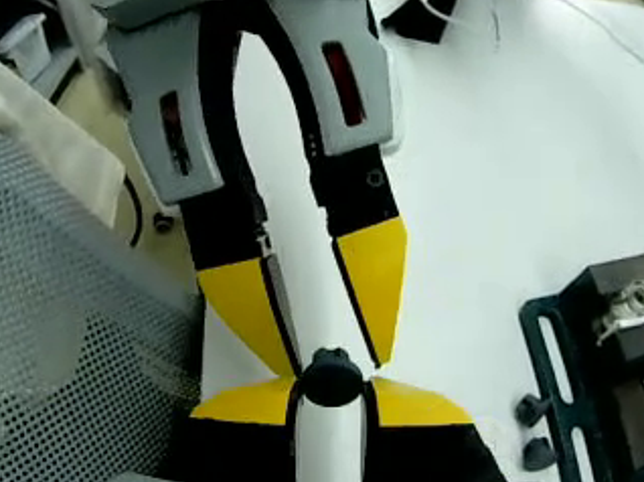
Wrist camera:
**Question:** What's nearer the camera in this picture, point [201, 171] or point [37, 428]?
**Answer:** Point [201, 171].

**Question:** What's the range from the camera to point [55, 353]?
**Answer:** 0.166 metres.

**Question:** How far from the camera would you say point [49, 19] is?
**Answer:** 1.714 metres.

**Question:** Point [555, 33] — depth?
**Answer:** 0.450 metres.

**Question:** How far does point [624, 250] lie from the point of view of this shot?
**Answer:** 0.259 metres.

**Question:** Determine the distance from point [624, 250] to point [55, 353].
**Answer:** 0.355 metres.

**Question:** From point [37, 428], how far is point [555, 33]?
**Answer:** 0.629 metres.

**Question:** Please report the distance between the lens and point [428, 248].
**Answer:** 0.269 metres.

